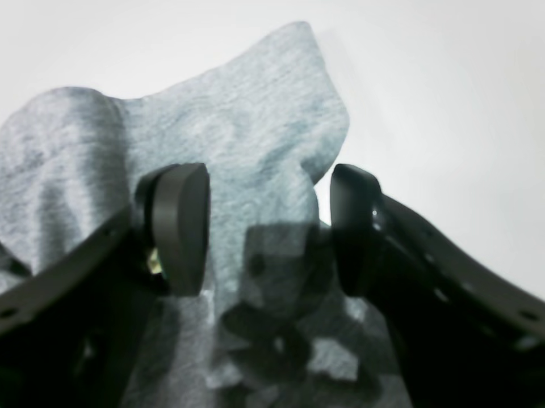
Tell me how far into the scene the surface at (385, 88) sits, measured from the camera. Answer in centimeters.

14.9 centimeters

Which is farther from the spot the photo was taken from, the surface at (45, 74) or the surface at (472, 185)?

The surface at (45, 74)

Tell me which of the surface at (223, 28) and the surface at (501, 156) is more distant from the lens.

The surface at (223, 28)

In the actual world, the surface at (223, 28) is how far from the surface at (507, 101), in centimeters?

14.3 centimeters

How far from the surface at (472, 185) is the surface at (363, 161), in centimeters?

5.1 centimeters

